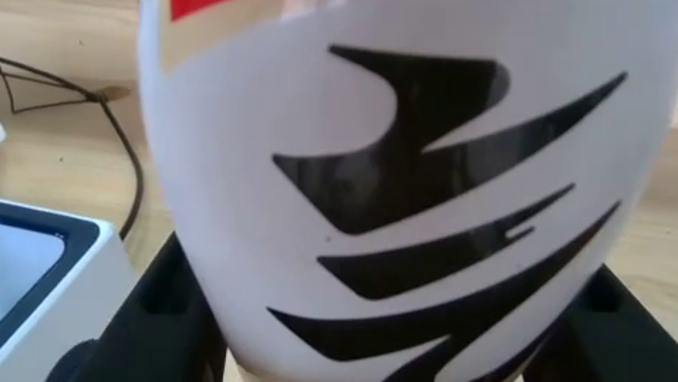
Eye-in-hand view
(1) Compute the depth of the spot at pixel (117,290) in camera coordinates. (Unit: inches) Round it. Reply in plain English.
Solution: Along the camera's viewing axis, the spot at pixel (117,290) is 9 in out.
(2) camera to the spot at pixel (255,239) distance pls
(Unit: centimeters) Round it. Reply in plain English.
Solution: In camera coordinates, the spot at pixel (255,239) has a depth of 6 cm.
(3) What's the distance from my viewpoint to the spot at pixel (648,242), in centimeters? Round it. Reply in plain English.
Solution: The spot at pixel (648,242) has a depth from the camera of 31 cm.
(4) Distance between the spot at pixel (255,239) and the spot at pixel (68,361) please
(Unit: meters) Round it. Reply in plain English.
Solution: The segment joining the spot at pixel (255,239) and the spot at pixel (68,361) has a length of 0.18 m.
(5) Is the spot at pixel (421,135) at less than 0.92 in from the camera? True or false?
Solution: False.
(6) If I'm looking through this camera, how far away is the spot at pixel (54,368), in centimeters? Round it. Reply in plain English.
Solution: From the viewpoint of this photo, the spot at pixel (54,368) is 19 cm away.
